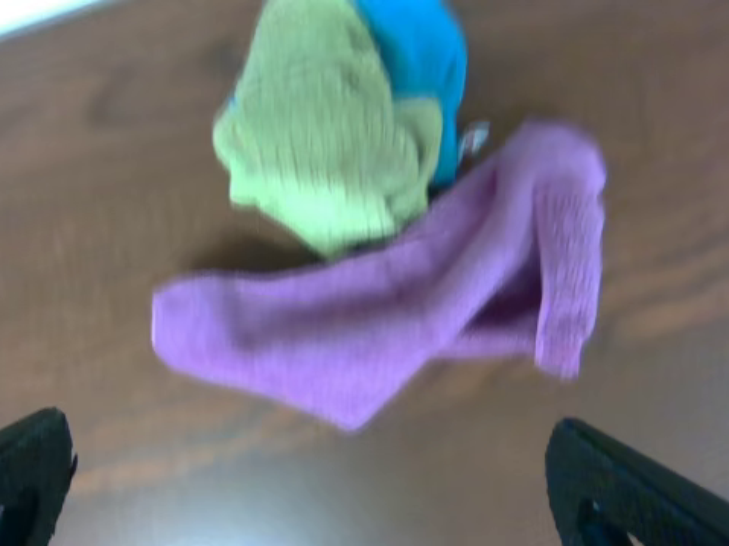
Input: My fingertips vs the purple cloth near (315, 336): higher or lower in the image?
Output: lower
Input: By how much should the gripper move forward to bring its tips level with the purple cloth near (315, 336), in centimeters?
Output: 14.7
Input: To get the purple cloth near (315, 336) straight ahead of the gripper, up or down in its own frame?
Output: down
